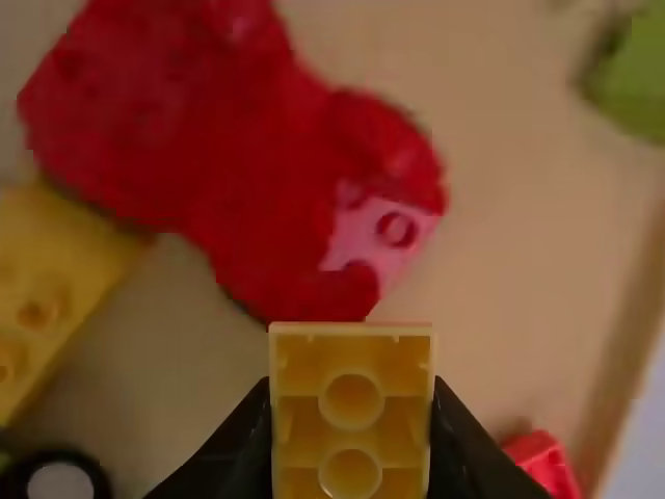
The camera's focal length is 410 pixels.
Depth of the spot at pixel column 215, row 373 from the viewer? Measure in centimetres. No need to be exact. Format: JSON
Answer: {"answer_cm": 12}
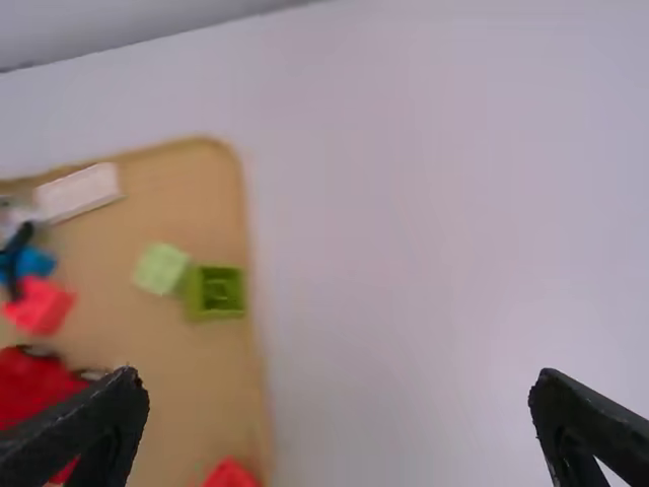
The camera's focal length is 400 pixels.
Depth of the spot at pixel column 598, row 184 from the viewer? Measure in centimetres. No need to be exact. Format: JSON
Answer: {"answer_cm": 27}
